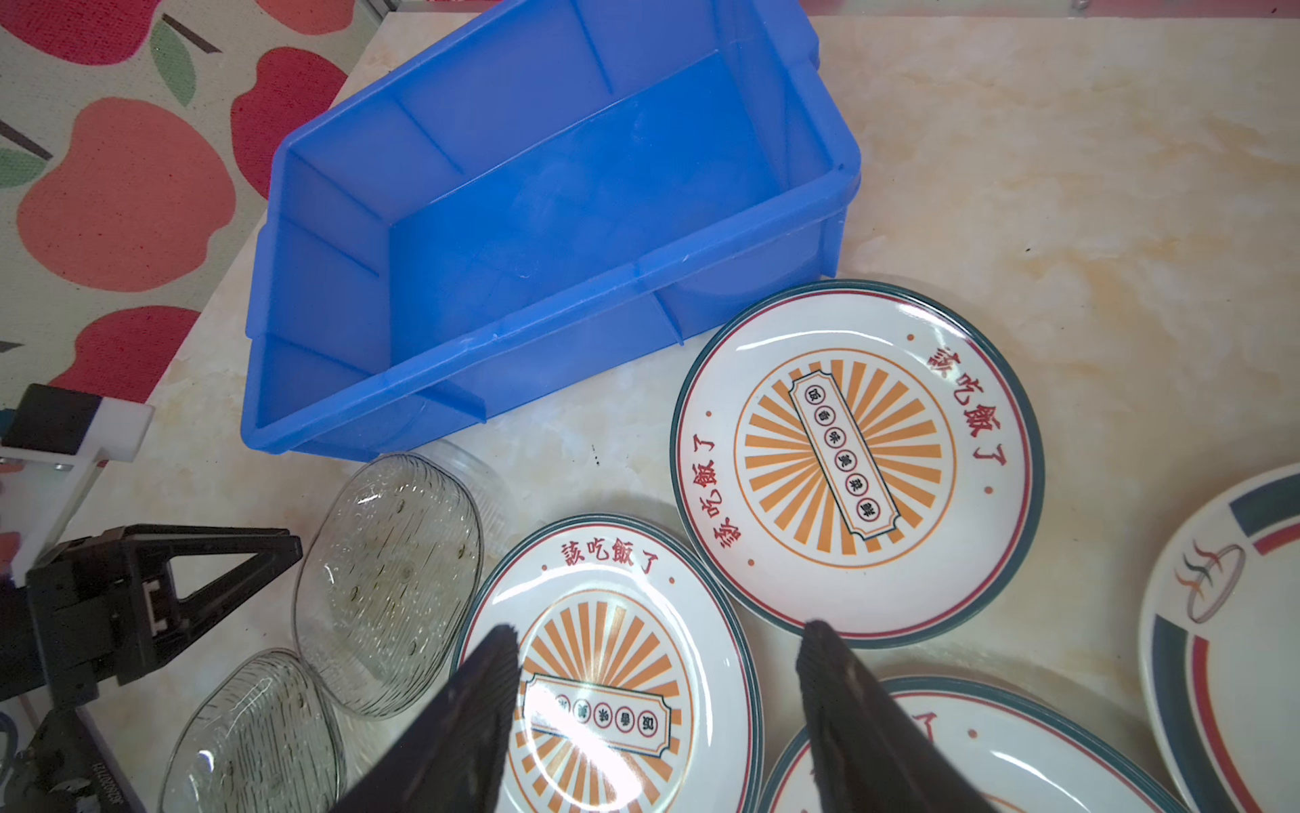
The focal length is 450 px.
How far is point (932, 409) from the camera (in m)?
0.240
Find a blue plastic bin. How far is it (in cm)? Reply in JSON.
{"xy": [598, 173], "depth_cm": 36.2}
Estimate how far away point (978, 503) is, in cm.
21.9
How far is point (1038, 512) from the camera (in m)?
0.202
